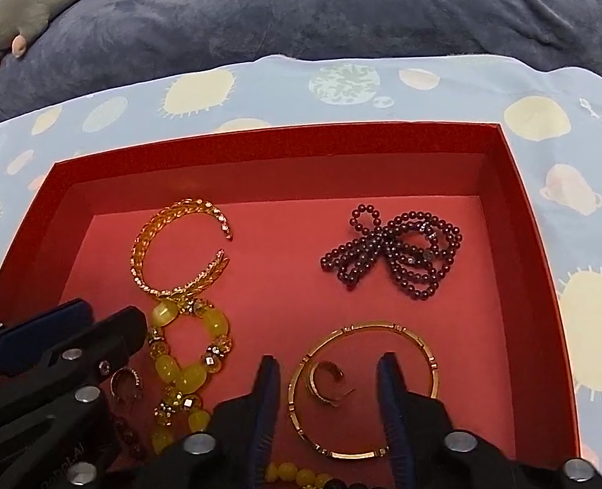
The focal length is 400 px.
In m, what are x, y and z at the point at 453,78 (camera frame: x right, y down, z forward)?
(0.109, -0.123, 0.258)

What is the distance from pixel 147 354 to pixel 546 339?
167mm

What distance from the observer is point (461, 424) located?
5.21 inches

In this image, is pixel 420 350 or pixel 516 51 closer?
pixel 420 350

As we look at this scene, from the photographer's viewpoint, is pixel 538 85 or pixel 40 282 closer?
pixel 40 282

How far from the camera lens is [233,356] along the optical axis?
166 millimetres

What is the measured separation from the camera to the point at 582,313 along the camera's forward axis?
0.479ft

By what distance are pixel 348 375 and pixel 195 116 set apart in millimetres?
219

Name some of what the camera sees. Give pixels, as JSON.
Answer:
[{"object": "thin gold bangle", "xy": [364, 391]}, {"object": "curved gold ring", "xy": [329, 382]}]

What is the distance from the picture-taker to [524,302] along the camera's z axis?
130mm

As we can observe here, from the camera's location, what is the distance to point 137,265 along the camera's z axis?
20.0cm

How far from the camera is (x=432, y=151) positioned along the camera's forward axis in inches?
6.84

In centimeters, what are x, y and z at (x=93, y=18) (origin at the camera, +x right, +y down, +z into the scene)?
(-47.9, -52.1, 71.1)

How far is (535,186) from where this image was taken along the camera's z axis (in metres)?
0.19

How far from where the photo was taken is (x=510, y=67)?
257 mm

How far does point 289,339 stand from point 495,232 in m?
0.10

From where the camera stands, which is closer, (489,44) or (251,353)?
(251,353)
